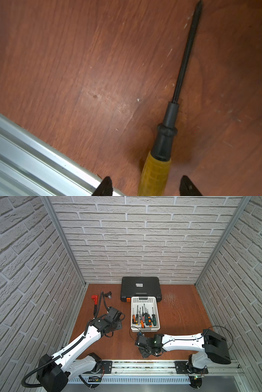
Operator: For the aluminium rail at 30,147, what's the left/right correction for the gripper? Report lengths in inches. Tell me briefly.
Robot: Probably 4.7 in left.
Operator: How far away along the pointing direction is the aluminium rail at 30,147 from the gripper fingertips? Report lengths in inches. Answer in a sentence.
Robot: The aluminium rail at 30,147 is 1.7 in ahead.
